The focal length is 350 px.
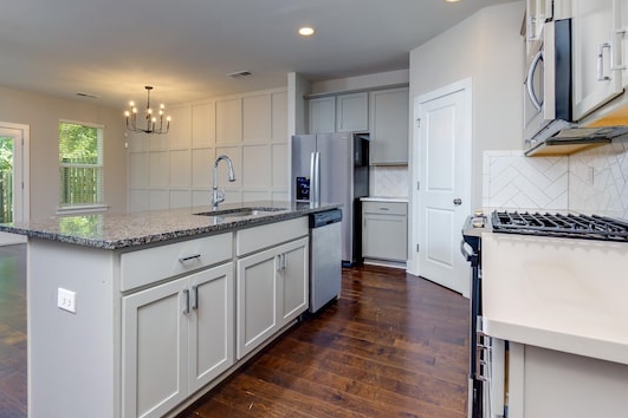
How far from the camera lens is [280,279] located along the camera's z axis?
95.7 inches

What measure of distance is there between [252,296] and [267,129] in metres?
4.20

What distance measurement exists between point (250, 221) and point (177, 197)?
549 centimetres

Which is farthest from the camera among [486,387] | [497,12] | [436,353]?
[497,12]

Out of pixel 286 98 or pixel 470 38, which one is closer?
pixel 470 38

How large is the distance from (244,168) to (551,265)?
5417 mm

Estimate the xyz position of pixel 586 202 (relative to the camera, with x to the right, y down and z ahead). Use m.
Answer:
(1.67, -0.05, 2.29)

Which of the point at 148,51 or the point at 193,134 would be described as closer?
the point at 148,51

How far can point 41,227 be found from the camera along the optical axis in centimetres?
149

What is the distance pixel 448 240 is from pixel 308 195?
6.41ft

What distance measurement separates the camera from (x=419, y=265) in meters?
4.23

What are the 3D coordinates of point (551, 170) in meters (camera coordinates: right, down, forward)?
(1.83, -0.30, 2.84)

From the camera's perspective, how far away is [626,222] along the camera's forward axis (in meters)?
1.57

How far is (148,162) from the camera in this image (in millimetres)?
7294

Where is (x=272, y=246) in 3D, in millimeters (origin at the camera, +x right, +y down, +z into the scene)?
(-279, 241, 2320)

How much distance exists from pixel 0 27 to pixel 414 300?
4.84 meters

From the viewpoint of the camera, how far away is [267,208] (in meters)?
2.87

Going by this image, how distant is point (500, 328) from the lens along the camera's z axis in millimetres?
691

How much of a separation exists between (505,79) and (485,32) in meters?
0.48

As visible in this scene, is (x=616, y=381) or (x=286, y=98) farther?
(x=286, y=98)

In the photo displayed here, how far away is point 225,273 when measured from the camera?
6.11 feet

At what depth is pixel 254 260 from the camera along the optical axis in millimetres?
2122

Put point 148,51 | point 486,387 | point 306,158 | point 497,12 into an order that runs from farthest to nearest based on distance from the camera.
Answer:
point 306,158, point 148,51, point 497,12, point 486,387
